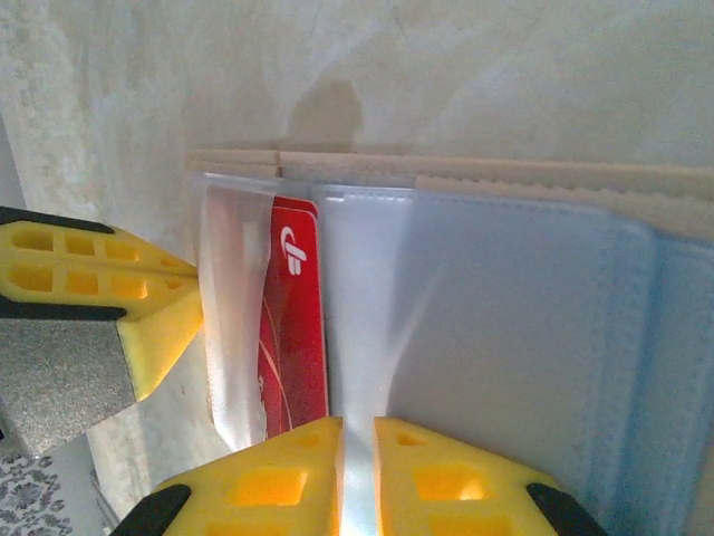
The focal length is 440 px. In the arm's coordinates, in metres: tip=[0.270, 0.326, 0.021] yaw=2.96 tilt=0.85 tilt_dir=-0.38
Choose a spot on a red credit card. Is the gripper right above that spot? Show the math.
Red credit card: at (291, 348)
Going straight down, the gripper lands at: (390, 420)
Offset right in the image: about -0.034 m
Offset up in the image: about 0.006 m
Image right, in the arm's axes = (cos(yaw), sin(yaw)) = (cos(2.96), sin(2.96)) = (-0.984, 0.181)
Image up, in the arm's axes = (-sin(yaw), cos(yaw)) = (-0.181, -0.984)
Move = offset right * image right + offset up * image up = -0.034 * (-0.984, 0.181) + 0.006 * (-0.181, -0.984) = (0.032, -0.012) m
New position = tip + move = (0.270, 0.326) + (0.032, -0.012) = (0.302, 0.314) m
Length of the move = sqrt(0.032^2 + (-0.012)^2) = 0.034 m
Lined up (within 0.02 m)? 0.034 >= 0.02, so no
